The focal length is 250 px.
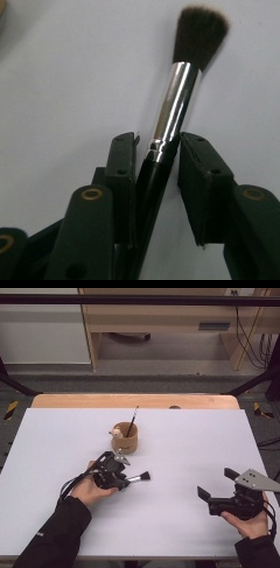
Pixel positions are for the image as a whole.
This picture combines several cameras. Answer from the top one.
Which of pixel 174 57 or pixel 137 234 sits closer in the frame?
pixel 137 234

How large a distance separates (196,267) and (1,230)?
76mm

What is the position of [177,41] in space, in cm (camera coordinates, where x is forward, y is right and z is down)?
(11.2, 1.7, -4.3)

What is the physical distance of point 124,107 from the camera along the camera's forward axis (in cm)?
11.7

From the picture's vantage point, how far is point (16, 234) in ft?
0.193

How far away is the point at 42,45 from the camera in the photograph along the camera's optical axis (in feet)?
0.404

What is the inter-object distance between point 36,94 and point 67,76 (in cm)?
1.7

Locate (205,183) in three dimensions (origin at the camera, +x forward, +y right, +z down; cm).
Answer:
(7.1, 1.8, 1.2)

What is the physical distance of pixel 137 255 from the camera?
0.086 m

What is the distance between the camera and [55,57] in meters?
0.122

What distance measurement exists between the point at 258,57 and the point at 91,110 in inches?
3.33

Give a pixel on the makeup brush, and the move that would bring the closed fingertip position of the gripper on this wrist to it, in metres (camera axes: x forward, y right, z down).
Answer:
(175, 110), offset (-0.019, 0.008, -0.019)

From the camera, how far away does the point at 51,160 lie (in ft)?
0.362

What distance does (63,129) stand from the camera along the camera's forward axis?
114mm

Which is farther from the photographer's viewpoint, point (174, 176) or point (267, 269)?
point (174, 176)

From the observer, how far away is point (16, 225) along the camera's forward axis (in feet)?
0.339

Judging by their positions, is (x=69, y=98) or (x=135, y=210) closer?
(x=135, y=210)

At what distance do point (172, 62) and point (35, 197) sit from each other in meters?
0.088
